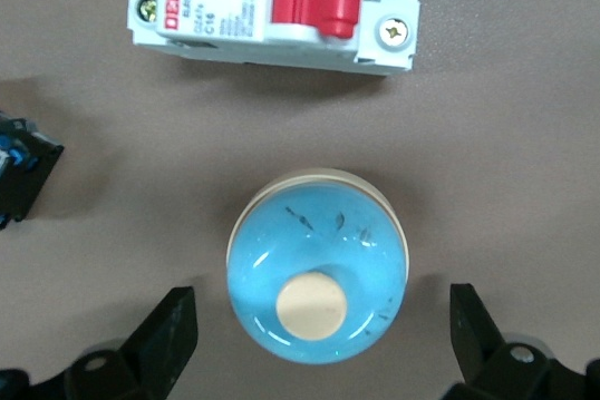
[request] open gripper how much for the bell at pixel (316, 285)?
[reply] approx. 5.7 cm
